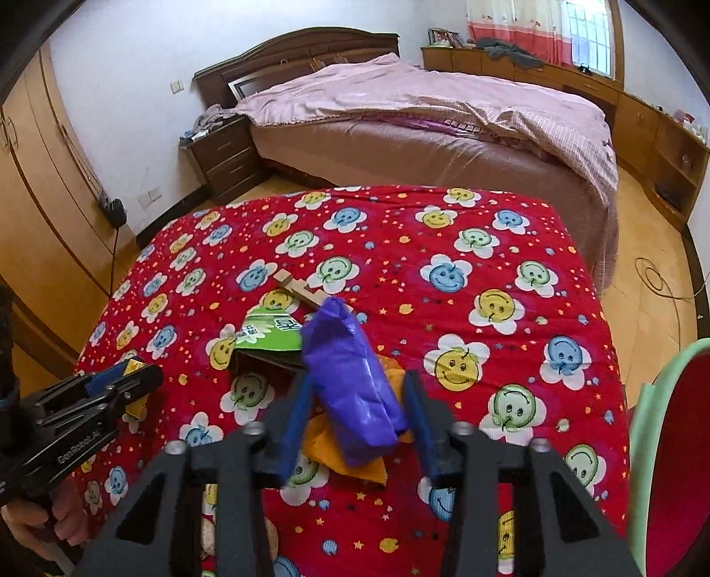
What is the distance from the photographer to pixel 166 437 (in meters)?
0.15

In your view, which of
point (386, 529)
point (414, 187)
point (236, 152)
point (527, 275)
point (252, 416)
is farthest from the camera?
point (236, 152)

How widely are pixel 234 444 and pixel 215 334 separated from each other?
0.501ft

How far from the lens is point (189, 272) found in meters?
0.26

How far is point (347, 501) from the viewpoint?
11.4 cm

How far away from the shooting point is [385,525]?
103mm

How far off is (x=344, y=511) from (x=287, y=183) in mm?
1718

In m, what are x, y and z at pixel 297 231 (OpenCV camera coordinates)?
(-0.058, -0.077, 0.259)

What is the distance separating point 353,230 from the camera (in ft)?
0.80

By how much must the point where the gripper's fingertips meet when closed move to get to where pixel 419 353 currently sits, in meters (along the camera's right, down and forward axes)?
(0.037, -0.009, 0.031)

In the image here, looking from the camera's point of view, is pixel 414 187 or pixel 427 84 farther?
pixel 427 84

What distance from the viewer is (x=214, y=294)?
0.742 feet

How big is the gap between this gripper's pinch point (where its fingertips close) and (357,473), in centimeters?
4.5

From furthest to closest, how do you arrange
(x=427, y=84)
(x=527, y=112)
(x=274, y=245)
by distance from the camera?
(x=427, y=84) > (x=527, y=112) > (x=274, y=245)

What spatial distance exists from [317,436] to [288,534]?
0.06 m

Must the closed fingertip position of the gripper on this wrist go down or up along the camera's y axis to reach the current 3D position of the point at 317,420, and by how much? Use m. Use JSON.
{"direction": "down", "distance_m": 0.023}

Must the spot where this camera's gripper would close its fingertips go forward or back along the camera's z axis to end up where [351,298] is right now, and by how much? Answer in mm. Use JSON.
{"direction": "forward", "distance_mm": 66}

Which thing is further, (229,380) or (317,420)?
(229,380)

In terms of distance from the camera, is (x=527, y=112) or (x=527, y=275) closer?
(x=527, y=275)

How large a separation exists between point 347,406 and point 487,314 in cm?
11.3

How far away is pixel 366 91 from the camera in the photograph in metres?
1.02

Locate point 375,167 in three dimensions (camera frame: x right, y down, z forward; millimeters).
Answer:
(72, -520, 911)

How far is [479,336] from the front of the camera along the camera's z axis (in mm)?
158

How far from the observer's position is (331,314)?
0.405 feet

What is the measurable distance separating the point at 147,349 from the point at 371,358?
0.734 feet

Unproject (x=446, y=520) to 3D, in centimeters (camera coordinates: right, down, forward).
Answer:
(4.5, 10.5, 9.9)

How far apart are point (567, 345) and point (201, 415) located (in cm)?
24.9
